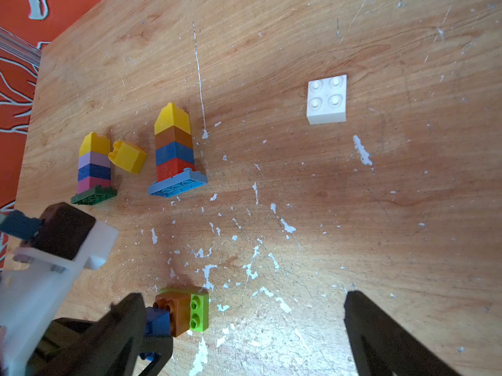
the white square brick near (327,90) relative offset (hand frame) = 0.071m to the right, 0.073m up, 0.138m forward
